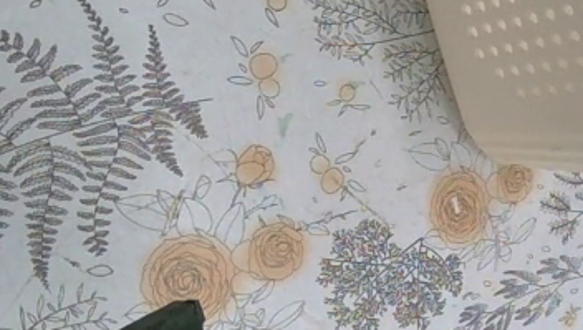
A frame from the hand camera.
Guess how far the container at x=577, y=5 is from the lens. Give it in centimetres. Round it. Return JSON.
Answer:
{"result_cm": 26}
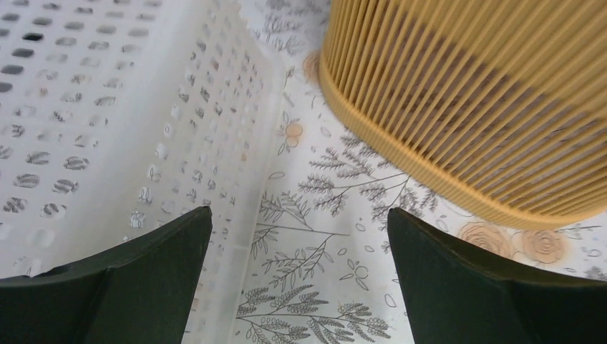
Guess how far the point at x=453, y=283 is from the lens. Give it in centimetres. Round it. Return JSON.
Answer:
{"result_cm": 9}
